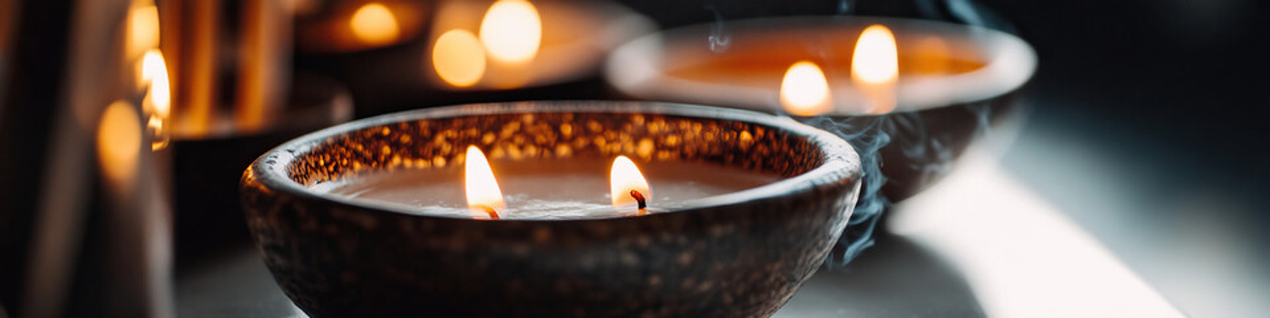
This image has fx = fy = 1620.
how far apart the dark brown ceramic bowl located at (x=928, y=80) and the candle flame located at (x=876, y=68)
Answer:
0.6 in.
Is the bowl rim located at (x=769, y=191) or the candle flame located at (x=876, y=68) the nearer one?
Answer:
The bowl rim.
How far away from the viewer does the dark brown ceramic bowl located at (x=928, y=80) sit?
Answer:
19.1 in.
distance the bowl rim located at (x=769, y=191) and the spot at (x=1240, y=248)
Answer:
13.2 in.
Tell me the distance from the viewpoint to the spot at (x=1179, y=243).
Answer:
22.5 in.
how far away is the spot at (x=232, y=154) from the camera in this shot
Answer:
14.2 in.
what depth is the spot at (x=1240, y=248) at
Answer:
21.6 in.
